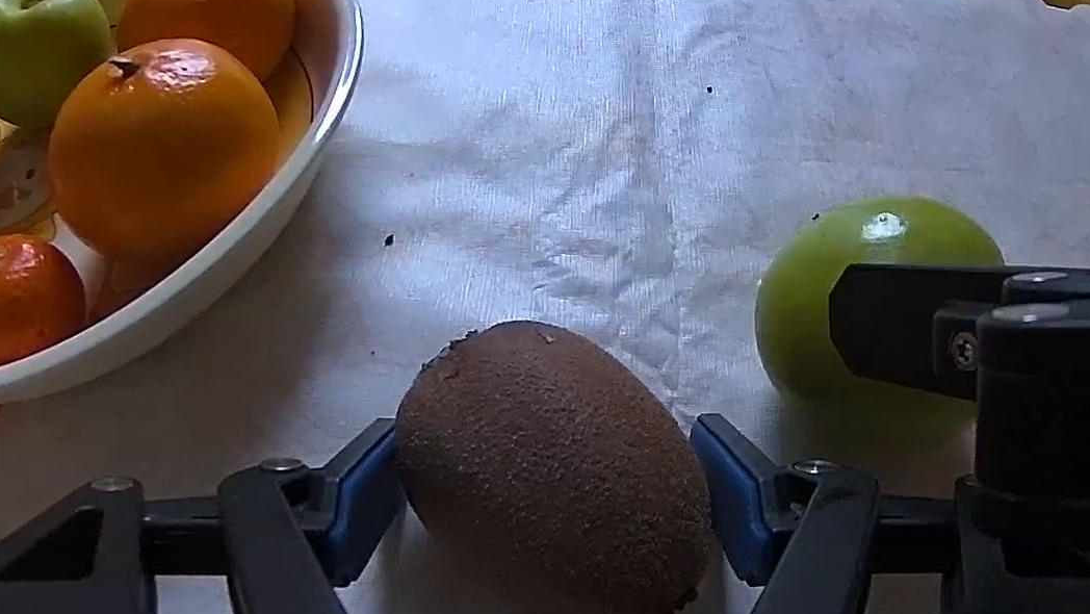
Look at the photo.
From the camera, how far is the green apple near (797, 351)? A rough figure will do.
15 centimetres

